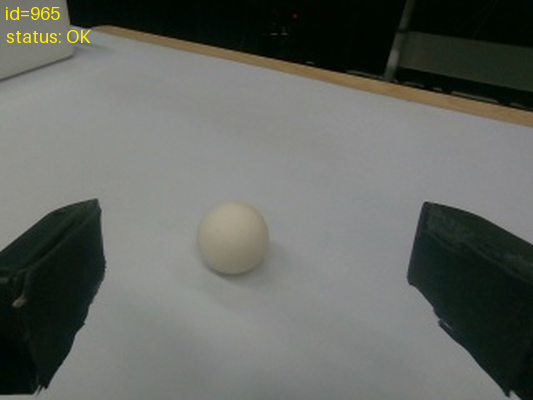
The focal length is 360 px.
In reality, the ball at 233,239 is 0.038 metres wide.
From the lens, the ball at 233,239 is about 0.183 metres away.
